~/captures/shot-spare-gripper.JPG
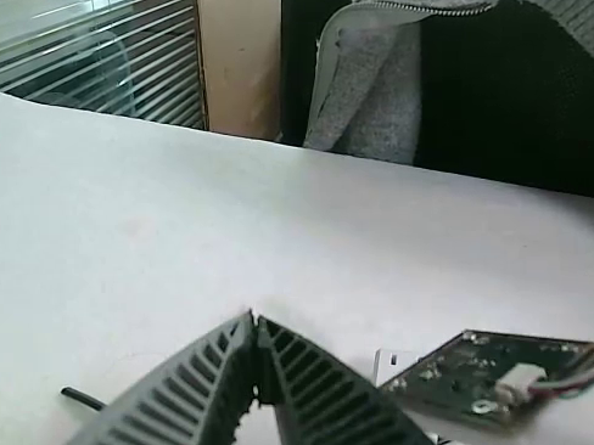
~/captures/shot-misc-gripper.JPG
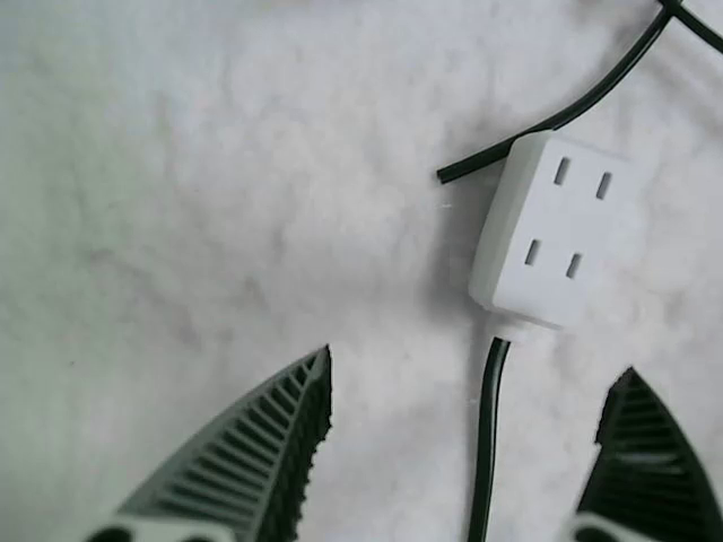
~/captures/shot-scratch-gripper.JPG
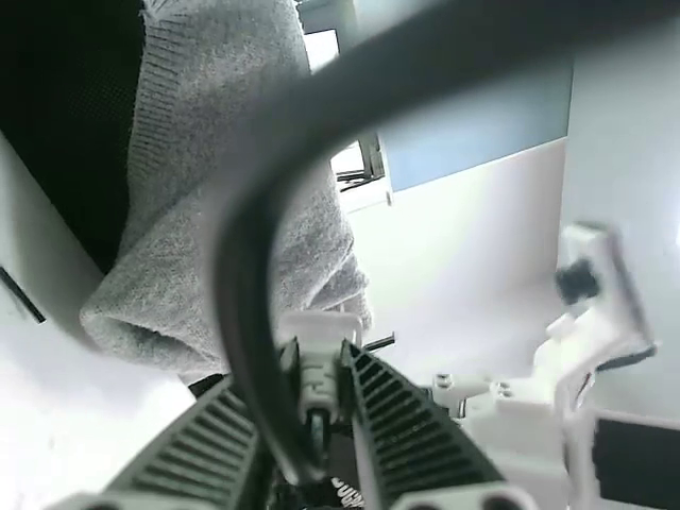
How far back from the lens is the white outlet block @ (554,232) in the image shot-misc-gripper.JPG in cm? 13.7 centimetres.
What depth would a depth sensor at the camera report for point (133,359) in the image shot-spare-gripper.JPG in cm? 28.2 centimetres.
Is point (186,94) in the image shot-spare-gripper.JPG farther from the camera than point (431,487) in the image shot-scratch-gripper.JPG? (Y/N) Y.
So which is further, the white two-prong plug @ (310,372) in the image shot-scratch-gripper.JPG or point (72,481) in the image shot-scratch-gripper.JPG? Point (72,481) in the image shot-scratch-gripper.JPG.
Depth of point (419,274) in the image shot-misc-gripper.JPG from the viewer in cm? 15.4 centimetres.
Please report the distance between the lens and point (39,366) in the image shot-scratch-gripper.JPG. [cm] 32.2 centimetres.
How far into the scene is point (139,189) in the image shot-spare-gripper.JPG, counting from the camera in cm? 42.4 centimetres.
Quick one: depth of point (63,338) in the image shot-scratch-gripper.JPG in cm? 36.2 centimetres.
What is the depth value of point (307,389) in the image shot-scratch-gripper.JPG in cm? 11.8 centimetres.
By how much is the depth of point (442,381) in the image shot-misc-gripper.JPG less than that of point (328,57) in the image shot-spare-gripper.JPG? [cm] 27.7 centimetres.
